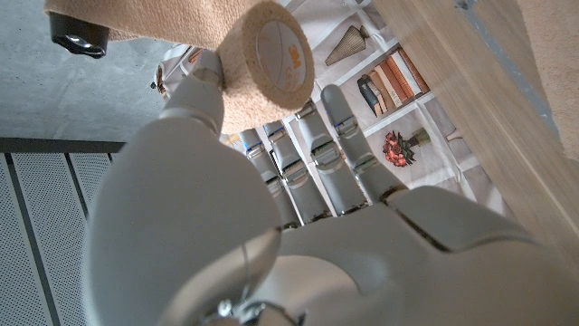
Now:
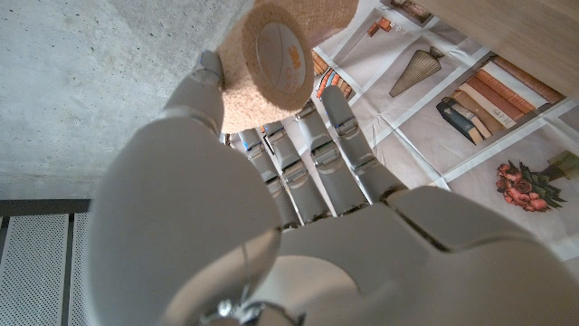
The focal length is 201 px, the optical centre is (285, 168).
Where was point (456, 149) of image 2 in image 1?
[364, 119]
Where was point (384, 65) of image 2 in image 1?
[324, 32]
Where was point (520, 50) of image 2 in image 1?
[413, 49]
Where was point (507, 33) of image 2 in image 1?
[407, 33]
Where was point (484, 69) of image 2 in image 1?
[392, 56]
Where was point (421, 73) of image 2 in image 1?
[351, 49]
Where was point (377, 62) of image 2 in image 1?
[319, 28]
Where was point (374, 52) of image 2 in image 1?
[317, 17]
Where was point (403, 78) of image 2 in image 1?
[338, 49]
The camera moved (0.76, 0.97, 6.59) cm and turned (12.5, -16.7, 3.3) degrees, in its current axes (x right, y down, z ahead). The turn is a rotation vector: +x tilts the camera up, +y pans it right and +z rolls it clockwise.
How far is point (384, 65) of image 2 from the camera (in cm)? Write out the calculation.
Same point in image 1: (324, 32)
Lens distortion: small, but non-square pixels can throw off triangulation
Depth by eye ~ 59.3 cm
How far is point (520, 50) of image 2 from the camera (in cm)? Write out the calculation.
Same point in image 1: (413, 49)
Lens distortion: small, but non-square pixels can throw off triangulation
Depth by eye ~ 36.7 cm
